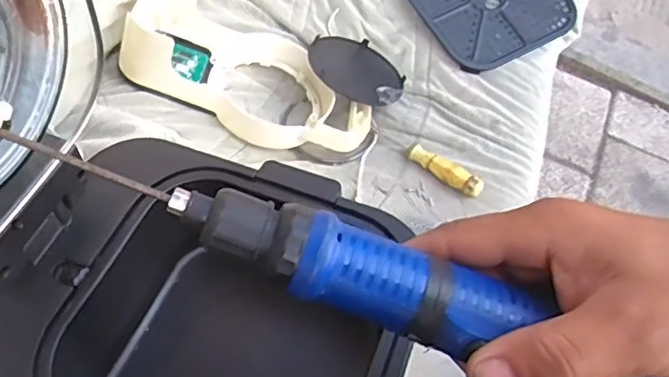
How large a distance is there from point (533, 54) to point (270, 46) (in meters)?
0.385

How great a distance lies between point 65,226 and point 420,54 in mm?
569

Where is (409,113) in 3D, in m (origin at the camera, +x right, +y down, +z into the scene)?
(0.101, -0.105, 0.826)

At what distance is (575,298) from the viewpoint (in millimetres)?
280

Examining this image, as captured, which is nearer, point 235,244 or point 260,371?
point 235,244

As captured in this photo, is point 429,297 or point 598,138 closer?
point 429,297

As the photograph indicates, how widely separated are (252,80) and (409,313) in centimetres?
59.3

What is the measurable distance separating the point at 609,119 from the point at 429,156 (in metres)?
0.742

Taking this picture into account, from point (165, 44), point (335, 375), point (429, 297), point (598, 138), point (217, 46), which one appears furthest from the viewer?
point (598, 138)

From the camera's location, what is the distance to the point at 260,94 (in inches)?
31.87

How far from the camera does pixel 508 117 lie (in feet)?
2.731

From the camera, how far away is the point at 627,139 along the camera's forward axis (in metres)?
1.337

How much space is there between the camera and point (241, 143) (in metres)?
0.750

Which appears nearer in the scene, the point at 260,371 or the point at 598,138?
the point at 260,371

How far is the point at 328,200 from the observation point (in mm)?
527

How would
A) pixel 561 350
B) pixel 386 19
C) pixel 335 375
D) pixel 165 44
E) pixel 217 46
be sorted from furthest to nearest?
pixel 386 19
pixel 217 46
pixel 165 44
pixel 335 375
pixel 561 350

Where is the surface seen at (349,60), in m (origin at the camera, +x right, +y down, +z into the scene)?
(0.019, -0.184, 0.836)

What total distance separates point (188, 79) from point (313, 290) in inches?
20.59

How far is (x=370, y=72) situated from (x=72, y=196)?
18.97 inches

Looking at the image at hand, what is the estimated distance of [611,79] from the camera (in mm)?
1390

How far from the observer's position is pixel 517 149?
2.657 ft

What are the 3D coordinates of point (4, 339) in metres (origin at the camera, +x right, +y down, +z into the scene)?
(-0.259, 0.118, 0.443)

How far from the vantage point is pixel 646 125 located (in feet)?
4.451
